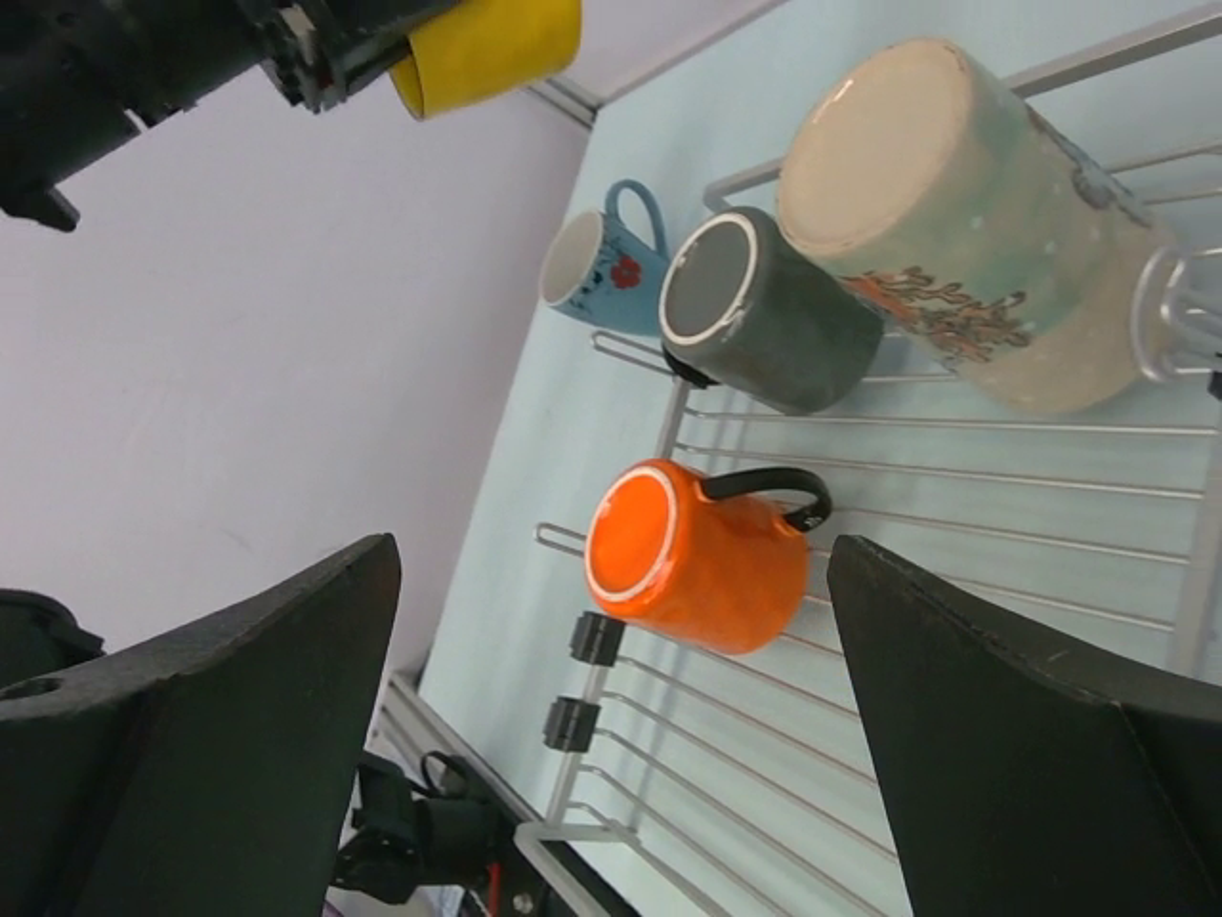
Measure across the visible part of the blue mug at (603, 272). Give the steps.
True size ≈ 11.4 cm
Opposite edges: (597, 326), (613, 185)
Size in the image = √((613 - 597)² + (326 - 185)²) = 142 px
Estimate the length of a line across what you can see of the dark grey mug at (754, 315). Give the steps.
True size ≈ 11.5 cm
Opposite edges: (682, 248), (841, 397)
Size in the image = √((841 - 682)² + (397 - 248)²) = 218 px
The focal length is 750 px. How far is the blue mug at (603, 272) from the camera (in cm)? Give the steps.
Distance = focal length × true size / size in the image = 750 × 11.4 / 142 = 60.2 cm
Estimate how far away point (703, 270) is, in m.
0.382
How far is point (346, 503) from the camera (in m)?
0.832
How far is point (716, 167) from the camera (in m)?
0.639
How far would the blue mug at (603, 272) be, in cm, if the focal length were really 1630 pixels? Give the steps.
Distance = focal length × true size / size in the image = 1630 × 11.4 / 142 = 130.9 cm
